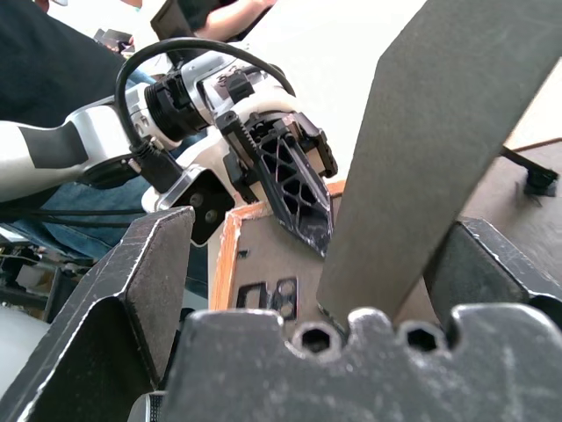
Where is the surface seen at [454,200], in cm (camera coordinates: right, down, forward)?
(4.1, -0.3, 7.9)

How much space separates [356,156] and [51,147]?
10.61 inches

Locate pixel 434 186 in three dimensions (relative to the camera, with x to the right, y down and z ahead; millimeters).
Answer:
(37, -6, 81)

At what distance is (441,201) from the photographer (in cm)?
8.1

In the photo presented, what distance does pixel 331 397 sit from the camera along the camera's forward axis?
0.042m

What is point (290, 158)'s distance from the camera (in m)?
0.184

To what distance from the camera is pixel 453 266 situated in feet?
0.259

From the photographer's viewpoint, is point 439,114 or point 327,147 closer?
point 439,114

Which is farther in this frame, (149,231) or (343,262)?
(343,262)

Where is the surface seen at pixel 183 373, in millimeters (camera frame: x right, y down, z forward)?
(-12, 21, 44)

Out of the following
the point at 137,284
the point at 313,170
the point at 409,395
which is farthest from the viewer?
the point at 313,170

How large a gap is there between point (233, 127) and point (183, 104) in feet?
0.341

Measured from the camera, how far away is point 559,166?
0.467 feet

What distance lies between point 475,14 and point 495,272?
0.053 metres

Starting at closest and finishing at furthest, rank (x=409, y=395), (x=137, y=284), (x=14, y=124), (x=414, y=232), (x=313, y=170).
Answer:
(x=409, y=395) < (x=137, y=284) < (x=414, y=232) < (x=313, y=170) < (x=14, y=124)

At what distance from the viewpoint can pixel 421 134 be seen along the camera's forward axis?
8.1 centimetres

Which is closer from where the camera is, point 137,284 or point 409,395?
point 409,395

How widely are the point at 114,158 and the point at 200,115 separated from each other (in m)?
0.084

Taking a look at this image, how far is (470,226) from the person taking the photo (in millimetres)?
76

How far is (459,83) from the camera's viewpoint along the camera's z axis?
0.073 meters

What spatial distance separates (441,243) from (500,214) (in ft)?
0.270

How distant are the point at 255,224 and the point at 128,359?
16.9cm

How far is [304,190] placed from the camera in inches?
6.67
